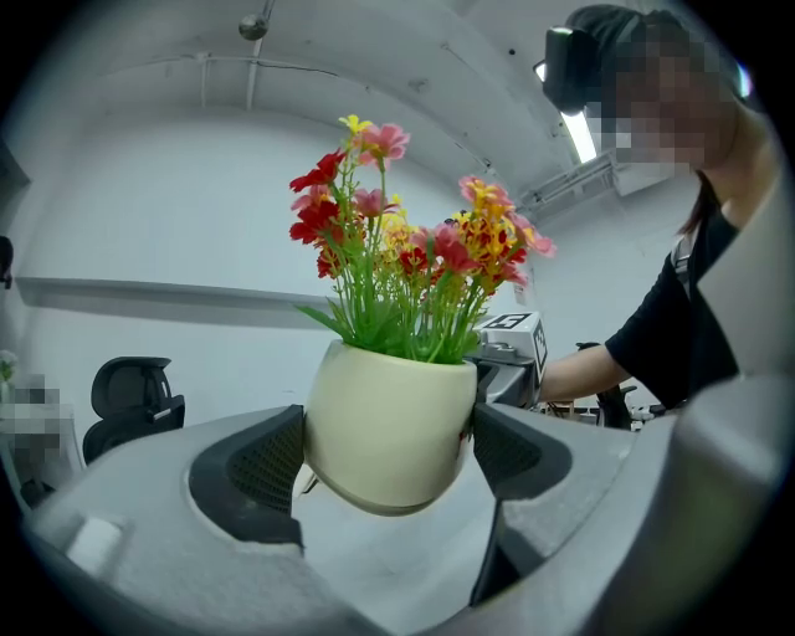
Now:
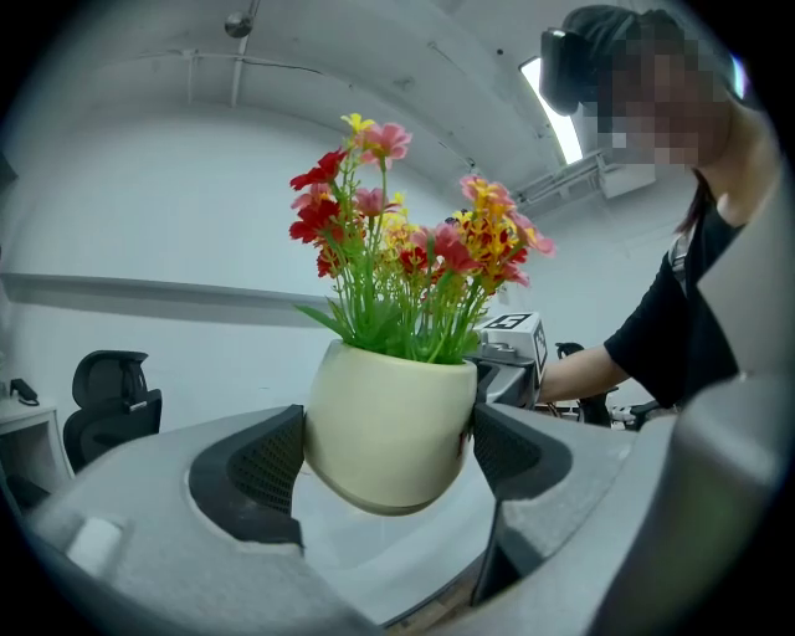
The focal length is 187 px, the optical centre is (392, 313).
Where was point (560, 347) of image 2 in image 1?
[581, 346]
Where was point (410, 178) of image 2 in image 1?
[423, 178]
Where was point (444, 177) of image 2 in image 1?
[458, 177]
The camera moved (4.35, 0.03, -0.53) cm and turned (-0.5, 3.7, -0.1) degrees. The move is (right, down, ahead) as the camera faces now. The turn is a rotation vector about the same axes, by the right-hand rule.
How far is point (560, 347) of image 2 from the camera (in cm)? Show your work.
Match in image 1: (581, 346)
Lens distortion: too large to triangulate
Estimated depth ≈ 105.8 cm
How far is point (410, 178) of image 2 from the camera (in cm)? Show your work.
Match in image 1: (423, 178)
Lens distortion: too large to triangulate
Estimated depth ≈ 171.0 cm
